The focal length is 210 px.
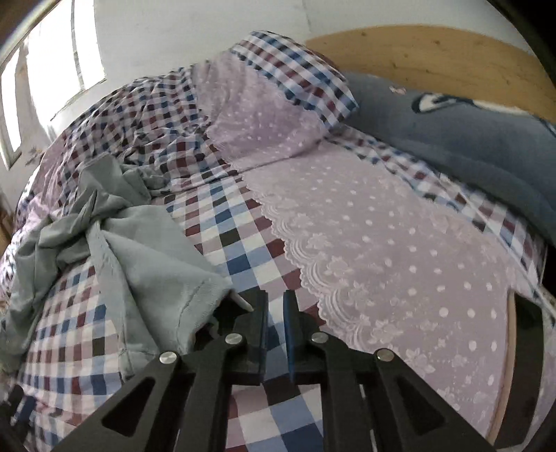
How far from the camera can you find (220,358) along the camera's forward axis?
63 millimetres

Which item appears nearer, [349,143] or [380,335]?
[380,335]

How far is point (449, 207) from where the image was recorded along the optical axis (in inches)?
9.00

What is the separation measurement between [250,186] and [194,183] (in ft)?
0.47

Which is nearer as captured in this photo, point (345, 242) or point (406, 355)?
point (406, 355)

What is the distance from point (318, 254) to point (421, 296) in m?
0.12

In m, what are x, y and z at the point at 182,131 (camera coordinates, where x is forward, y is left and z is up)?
(0.492, 0.250, 0.299)

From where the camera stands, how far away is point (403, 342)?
0.419ft

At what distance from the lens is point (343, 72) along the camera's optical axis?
625 mm

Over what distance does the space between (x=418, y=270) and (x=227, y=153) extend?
0.46m

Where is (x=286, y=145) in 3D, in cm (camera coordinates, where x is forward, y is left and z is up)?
(45.1, -2.9, 21.7)

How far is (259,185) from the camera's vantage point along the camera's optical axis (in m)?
0.36

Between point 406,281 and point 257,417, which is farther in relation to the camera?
point 406,281

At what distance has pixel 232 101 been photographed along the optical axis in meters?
0.50

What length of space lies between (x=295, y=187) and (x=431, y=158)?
0.28 metres

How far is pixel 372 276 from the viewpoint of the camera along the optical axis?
0.623 ft

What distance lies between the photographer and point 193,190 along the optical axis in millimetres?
403
